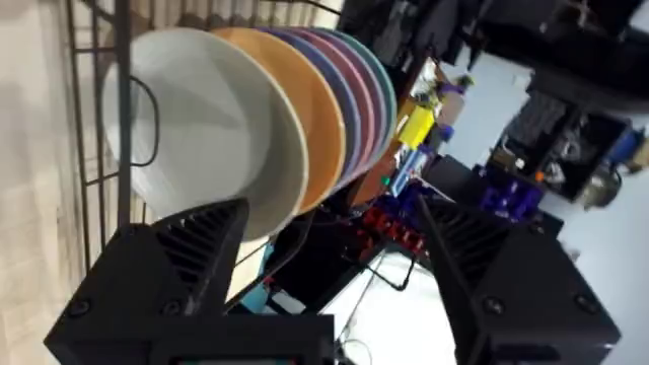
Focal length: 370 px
Between the surface at (633, 344) and the surface at (62, 123), the nearer to the camera turns out to be the surface at (62, 123).
The estimated depth of the white plate at (203, 132) from the camera is 0.310 meters.
Between the surface at (3, 39) and the surface at (628, 27), the one closer to the camera is the surface at (3, 39).
The segment joining the surface at (628, 27) and the surface at (62, 123) has a length of 3.909 meters.
